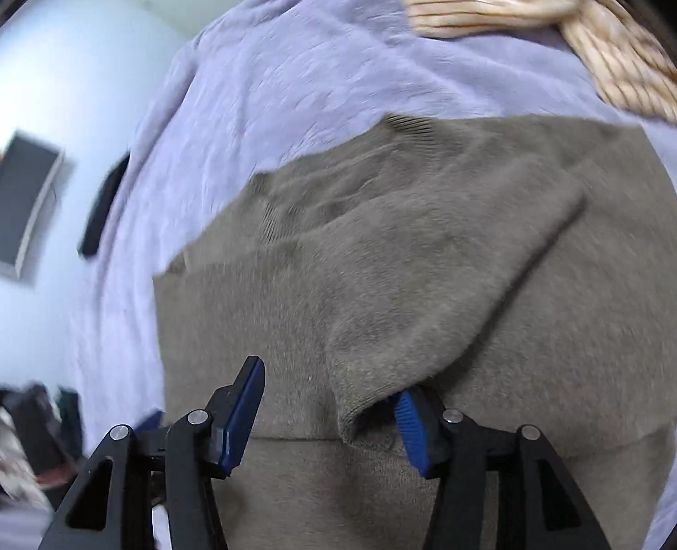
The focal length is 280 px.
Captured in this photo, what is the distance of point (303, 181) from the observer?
0.189 m

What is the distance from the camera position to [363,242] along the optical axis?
13.6cm

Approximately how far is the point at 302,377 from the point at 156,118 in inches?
21.84

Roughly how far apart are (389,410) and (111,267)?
19.87 inches

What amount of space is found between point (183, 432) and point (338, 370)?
66 mm

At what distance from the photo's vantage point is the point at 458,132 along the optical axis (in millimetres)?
139

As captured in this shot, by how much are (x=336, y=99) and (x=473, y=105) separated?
0.397ft

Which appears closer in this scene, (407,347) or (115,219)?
(407,347)

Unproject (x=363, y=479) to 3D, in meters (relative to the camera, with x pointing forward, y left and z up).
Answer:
(0.105, -0.013, -0.094)

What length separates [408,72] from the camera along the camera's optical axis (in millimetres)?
187

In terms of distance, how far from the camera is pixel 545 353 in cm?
8.8

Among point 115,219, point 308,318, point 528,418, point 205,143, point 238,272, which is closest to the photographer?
point 528,418

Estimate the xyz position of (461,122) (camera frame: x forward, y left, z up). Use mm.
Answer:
(144, -77, 96)

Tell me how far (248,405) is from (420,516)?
9.0cm

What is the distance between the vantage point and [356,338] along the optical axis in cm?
11.4

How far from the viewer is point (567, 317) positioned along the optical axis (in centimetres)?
8.9

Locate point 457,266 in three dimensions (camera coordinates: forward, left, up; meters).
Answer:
(0.111, -0.050, 0.004)

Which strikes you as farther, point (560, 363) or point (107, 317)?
point (107, 317)

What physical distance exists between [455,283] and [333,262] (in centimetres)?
6.2

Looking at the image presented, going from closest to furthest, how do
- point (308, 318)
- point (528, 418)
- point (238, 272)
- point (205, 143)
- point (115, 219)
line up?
point (528, 418), point (308, 318), point (238, 272), point (205, 143), point (115, 219)

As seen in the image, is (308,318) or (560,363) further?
(308,318)

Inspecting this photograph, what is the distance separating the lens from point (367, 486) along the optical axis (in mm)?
102

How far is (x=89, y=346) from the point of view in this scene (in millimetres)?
365
